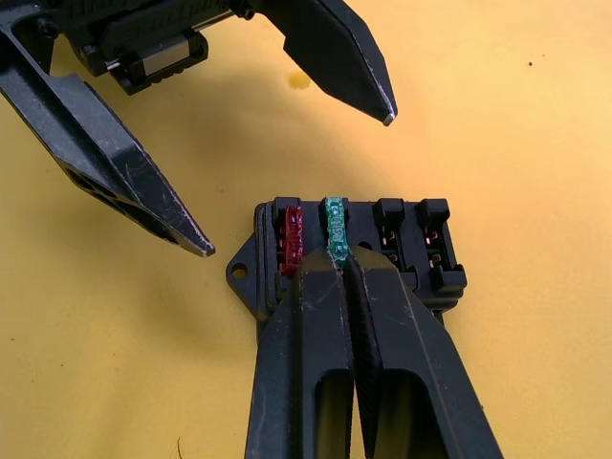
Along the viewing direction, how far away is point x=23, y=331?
12.0 cm
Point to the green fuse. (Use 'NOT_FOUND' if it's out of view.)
x=333, y=223
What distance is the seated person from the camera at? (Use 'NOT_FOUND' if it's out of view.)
NOT_FOUND
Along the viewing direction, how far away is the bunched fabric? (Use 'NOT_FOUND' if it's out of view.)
NOT_FOUND
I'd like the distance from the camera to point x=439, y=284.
13.1 cm
